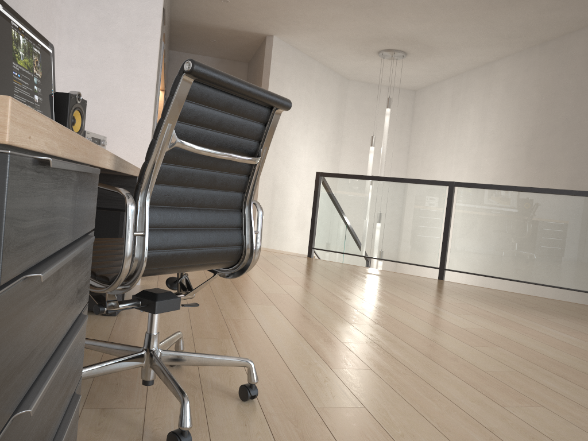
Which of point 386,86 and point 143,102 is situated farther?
point 386,86

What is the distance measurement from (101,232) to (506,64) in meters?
5.64

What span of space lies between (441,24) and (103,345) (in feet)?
16.8

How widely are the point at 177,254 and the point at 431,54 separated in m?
6.01

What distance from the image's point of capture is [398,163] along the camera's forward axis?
8727mm

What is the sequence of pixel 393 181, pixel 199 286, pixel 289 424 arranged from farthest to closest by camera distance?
pixel 393 181 → pixel 199 286 → pixel 289 424

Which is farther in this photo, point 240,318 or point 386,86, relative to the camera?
point 386,86

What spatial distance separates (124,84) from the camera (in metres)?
3.29

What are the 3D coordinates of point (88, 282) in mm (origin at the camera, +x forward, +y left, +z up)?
(1029, 416, -126)

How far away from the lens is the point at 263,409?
5.36ft

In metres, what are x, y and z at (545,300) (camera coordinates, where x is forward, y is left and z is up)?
(4.51, -2.23, -0.71)

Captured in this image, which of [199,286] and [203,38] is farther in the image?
[203,38]

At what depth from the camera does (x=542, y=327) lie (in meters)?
3.36

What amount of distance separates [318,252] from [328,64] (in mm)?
3076

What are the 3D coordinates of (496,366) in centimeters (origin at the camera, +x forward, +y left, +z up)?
(237, -95, -68)

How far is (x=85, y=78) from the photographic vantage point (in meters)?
3.23

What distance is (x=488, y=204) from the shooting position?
4.96 m

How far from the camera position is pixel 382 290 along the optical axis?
4172mm

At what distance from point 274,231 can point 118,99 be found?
12.8 feet

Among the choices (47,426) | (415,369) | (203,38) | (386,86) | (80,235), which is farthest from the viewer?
(386,86)

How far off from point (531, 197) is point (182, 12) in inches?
171

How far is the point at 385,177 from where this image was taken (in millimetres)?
5475

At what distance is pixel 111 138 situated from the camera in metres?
3.29
